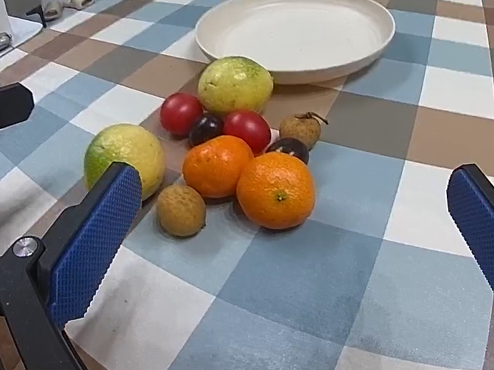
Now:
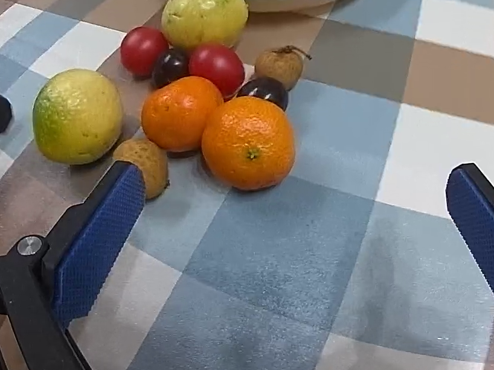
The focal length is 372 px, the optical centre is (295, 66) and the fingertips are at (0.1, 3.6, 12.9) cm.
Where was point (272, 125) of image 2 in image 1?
[297, 174]
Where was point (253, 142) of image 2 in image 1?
[281, 187]
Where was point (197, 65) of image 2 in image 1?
[230, 127]
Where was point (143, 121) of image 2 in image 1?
[184, 170]
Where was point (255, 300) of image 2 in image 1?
[279, 319]
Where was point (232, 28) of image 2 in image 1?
[261, 96]
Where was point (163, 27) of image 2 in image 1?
[200, 94]
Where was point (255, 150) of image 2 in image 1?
[282, 194]
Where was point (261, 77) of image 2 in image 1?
[286, 138]
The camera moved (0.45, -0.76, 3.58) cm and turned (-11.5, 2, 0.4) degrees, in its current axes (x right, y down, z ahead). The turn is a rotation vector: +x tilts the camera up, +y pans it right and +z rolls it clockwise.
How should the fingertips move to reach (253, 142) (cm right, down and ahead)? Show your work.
Same point in image 1: (281, 187)
Lens distortion: too large to triangulate
Depth by eye ~ 14.6 cm
Right of the camera = (x - centre x) * depth / focal length = (253 - 295) * 14.6 / 372 = -1.6 cm
Down from the camera = (y - centre y) * depth / focal length = (142 - 66) * 14.6 / 372 = 3.0 cm
From the fingertips = (right, down, depth) - fingertips = (-1.6, 3.0, 14.6) - (0.1, 3.6, 12.9) = (-1.7, -0.6, 1.7) cm
Between the fingers? no
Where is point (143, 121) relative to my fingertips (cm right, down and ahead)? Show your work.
Same point in image 1: (184, 170)
Lens distortion: too large to triangulate
Depth by eye ~ 16.6 cm
Right of the camera ~ -7.3 cm
Down from the camera ~ 2.6 cm
From the fingertips = (right, down, depth) - fingertips = (-7.3, 2.6, 16.6) - (0.1, 3.6, 12.9) = (-7.4, -1.0, 3.7) cm
Between the fingers? no
